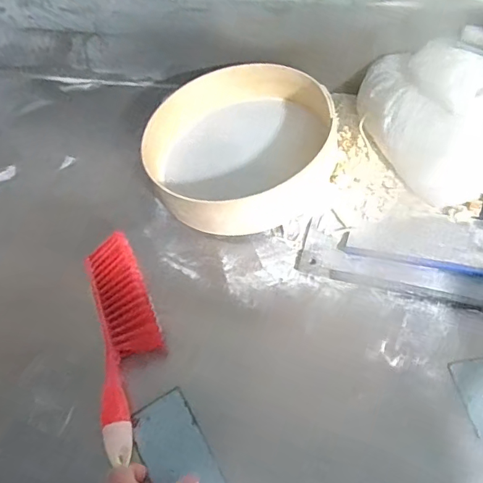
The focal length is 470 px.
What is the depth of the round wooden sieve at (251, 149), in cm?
76.4
